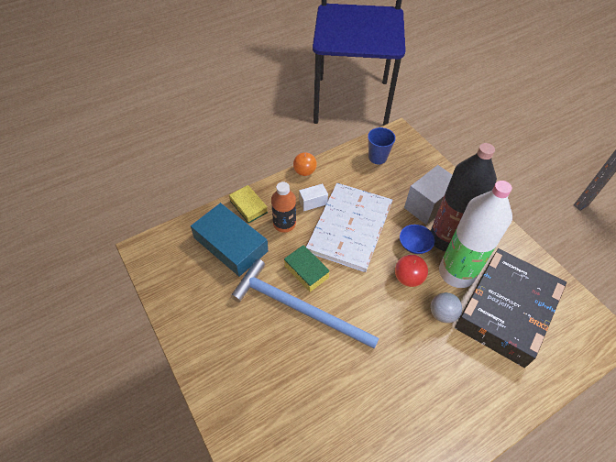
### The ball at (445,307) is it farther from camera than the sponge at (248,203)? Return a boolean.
false

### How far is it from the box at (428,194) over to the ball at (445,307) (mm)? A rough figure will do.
291

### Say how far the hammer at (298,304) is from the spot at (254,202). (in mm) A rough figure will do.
314

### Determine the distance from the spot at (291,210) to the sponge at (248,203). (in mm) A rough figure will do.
140

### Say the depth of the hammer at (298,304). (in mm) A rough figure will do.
1051

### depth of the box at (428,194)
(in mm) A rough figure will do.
1156

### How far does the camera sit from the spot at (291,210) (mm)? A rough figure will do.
1132

